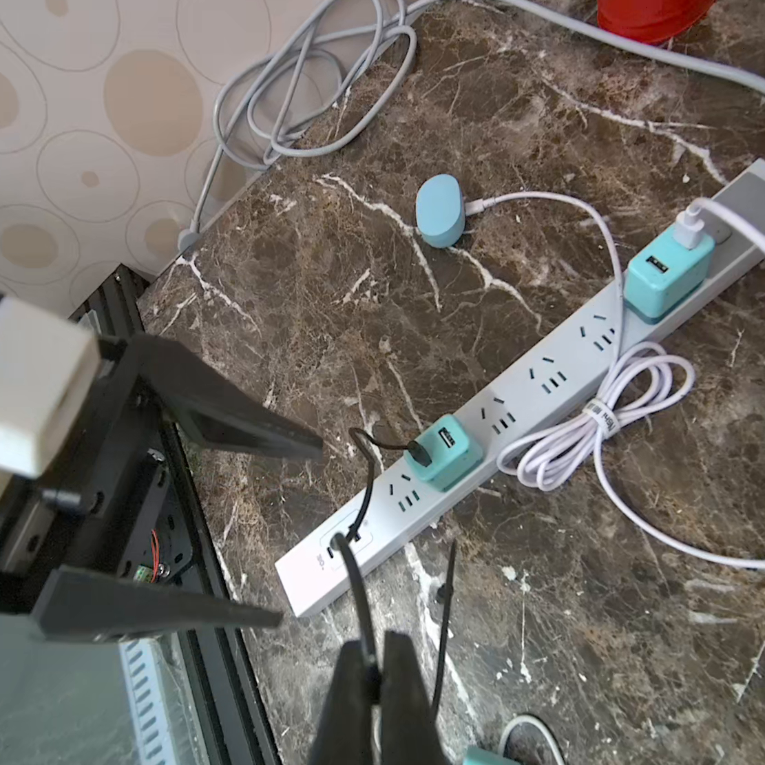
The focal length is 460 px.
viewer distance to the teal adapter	11.1 inches.
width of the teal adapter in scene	1.6 inches.
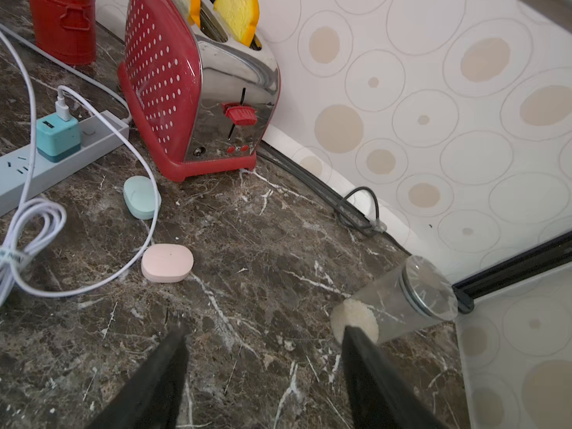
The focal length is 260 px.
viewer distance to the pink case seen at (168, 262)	12.3 inches.
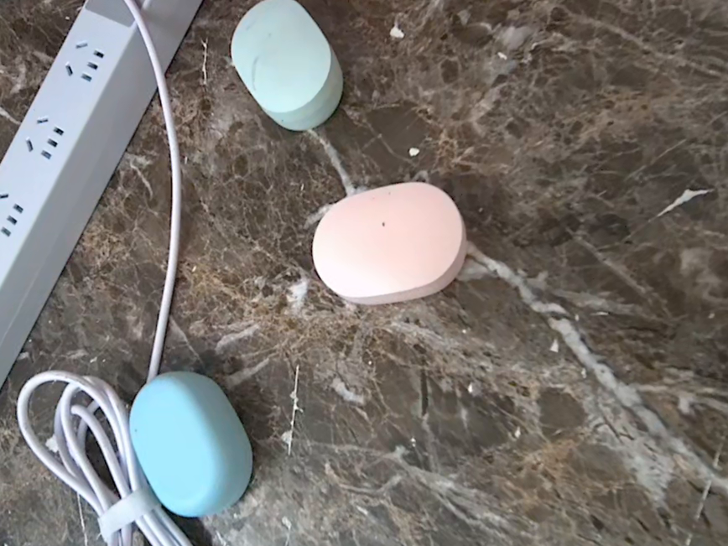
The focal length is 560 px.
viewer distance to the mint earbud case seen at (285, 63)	9.8 inches.
